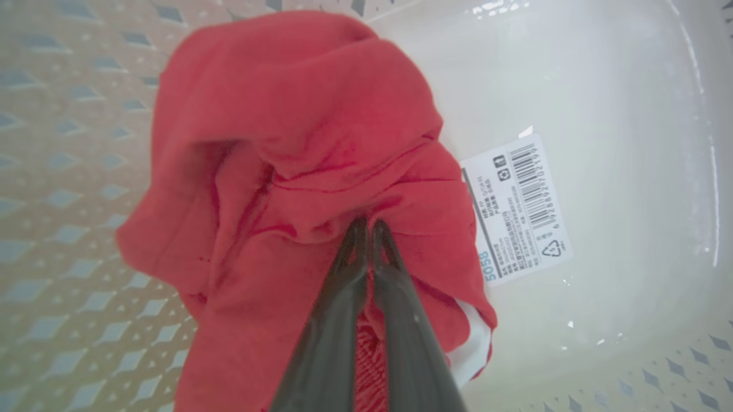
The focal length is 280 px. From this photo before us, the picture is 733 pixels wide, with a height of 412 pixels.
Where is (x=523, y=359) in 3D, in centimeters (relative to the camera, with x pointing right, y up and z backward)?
(8.3, -7.5, -14.5)

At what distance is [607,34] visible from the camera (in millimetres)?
131

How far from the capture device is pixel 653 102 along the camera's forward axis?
13.3cm

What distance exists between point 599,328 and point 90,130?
0.801ft

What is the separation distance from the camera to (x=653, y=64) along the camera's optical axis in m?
0.128

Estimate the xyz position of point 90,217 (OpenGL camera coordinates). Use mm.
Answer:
(-105, 1, -101)

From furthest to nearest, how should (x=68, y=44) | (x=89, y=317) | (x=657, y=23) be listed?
(x=657, y=23) > (x=89, y=317) > (x=68, y=44)

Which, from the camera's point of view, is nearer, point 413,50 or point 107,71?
point 107,71

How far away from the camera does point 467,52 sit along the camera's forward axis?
13.7 centimetres

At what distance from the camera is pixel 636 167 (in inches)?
5.31

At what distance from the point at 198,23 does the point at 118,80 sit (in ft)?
0.114

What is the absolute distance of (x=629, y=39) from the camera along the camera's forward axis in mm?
129

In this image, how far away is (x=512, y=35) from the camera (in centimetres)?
13.5

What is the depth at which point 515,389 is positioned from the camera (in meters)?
0.135

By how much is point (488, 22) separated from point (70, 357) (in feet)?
0.726

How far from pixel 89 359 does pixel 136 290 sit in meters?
0.029

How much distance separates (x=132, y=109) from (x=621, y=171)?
222mm

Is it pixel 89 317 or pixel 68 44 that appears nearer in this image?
pixel 68 44

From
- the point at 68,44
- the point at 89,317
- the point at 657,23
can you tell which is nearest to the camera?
the point at 68,44

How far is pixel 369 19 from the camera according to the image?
127 millimetres

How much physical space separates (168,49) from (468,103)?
0.425 ft

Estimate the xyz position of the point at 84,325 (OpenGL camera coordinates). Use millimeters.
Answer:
(-102, -39, -95)
